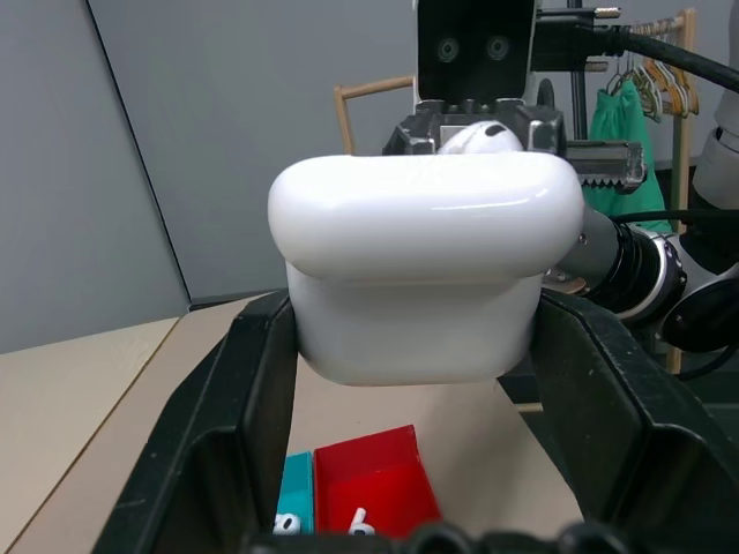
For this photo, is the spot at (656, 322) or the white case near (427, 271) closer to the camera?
The white case near (427, 271).

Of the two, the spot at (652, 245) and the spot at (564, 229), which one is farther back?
The spot at (652, 245).

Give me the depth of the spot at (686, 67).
~14.9 cm.

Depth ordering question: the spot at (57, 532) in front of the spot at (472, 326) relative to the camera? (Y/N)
N.

